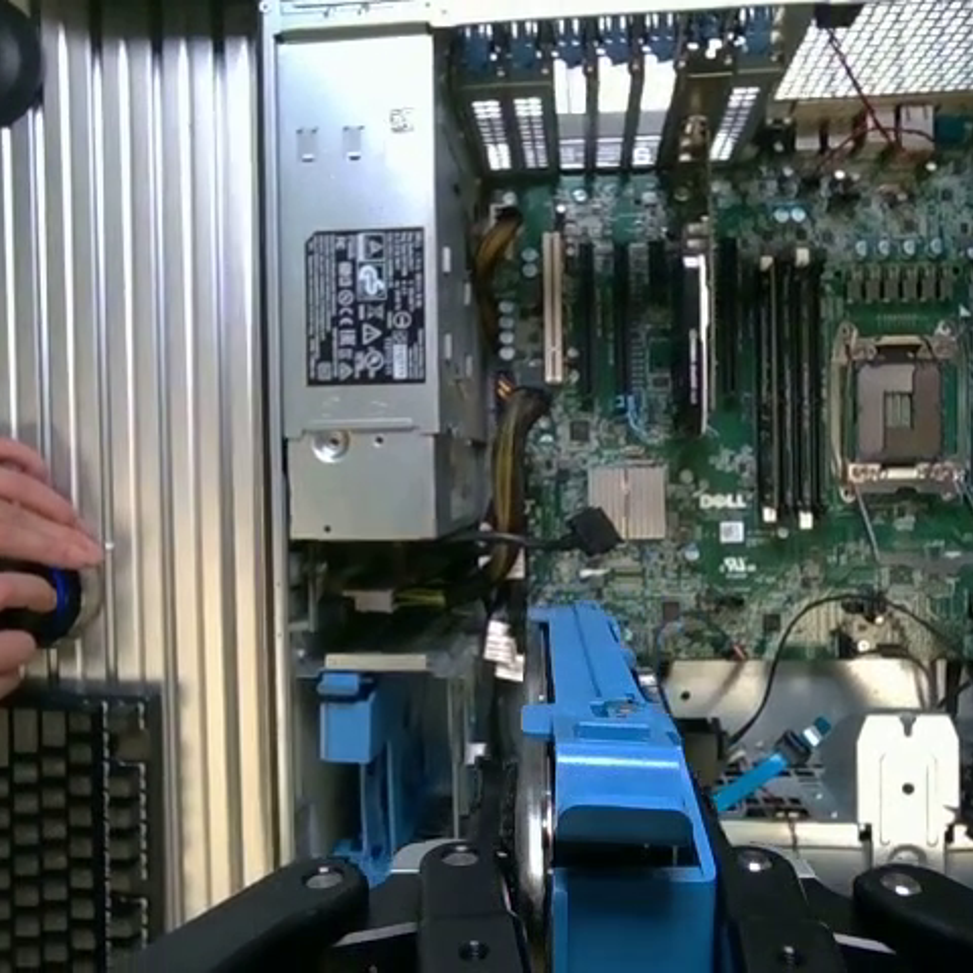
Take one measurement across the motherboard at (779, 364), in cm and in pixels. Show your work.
Physical size ≈ 27.9 cm
Edge pixels: (776, 153), (784, 632)
Apparent size = √((784 - 776)² + (632 - 153)²) = 479 px
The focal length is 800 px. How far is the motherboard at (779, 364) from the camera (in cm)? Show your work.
Distance = focal length · physical size / apparent size = 800 · 27.9 / 479 = 46.6 cm
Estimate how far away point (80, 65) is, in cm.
51.7
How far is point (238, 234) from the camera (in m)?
0.512
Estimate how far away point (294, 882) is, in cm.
9.3
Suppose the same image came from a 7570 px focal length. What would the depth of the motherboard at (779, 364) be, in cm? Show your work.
Distance = focal length · physical size / apparent size = 7570 · 27.9 / 479 = 440.9 cm
